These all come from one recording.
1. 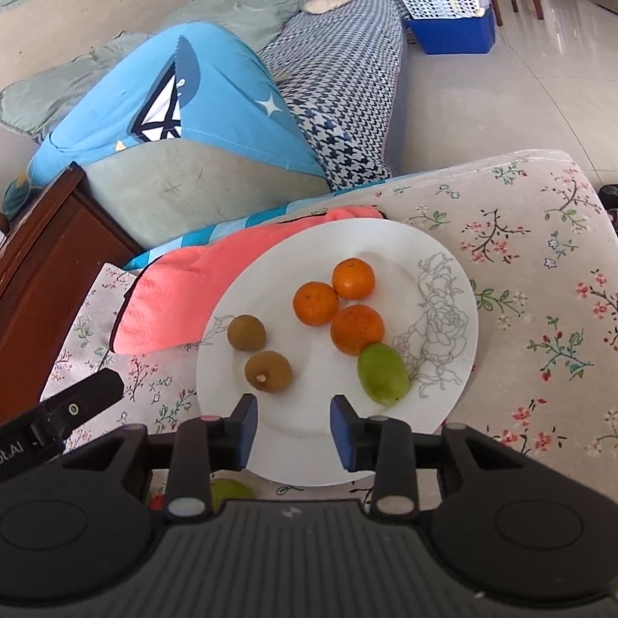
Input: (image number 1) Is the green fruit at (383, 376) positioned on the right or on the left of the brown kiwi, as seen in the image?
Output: right
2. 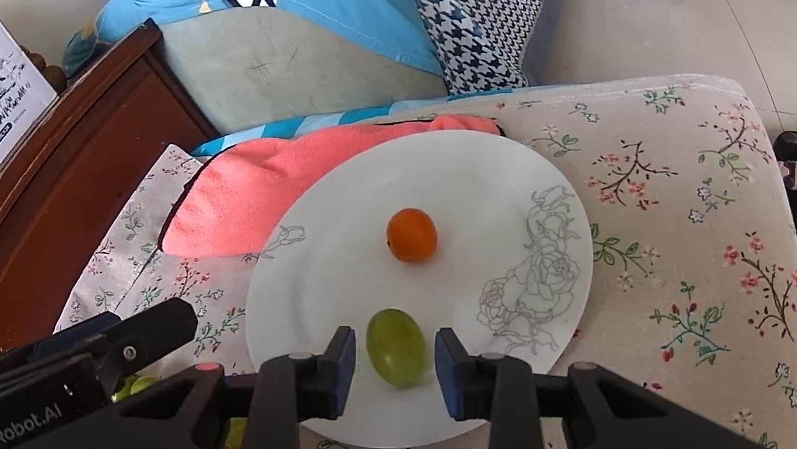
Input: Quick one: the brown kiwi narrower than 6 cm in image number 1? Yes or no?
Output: yes
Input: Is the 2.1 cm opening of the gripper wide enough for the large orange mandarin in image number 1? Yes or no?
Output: no
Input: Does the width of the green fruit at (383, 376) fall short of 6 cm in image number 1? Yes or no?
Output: yes
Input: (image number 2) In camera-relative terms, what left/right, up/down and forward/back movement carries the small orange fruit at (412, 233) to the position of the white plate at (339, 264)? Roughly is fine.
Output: left: 4 cm / down: 2 cm / forward: 3 cm
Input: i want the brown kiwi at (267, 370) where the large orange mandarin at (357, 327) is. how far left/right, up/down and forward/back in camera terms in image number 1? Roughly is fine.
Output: right: 5 cm / up: 3 cm / back: 2 cm
